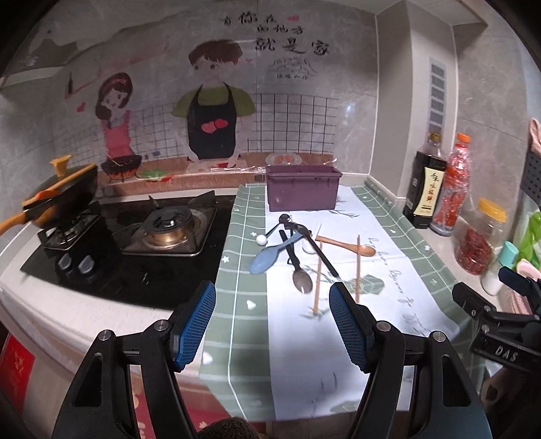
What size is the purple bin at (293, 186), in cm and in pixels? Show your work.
Physical size ≈ 18.7 cm
Edges: (266, 188), (338, 187)
Size in pixels = √((338 − 266)² + (188 − 187)²) = 72 px
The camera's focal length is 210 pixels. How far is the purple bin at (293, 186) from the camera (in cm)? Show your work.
Distance from the camera = focal length × physical size ÷ size in pixels = 210 × 18.7 ÷ 72 = 54.5 cm
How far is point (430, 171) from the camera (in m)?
0.395
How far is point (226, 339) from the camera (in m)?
0.241
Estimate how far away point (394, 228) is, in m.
0.479
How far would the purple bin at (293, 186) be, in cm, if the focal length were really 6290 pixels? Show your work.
Distance from the camera = focal length × physical size ÷ size in pixels = 6290 × 18.7 ÷ 72 = 1633.7 cm
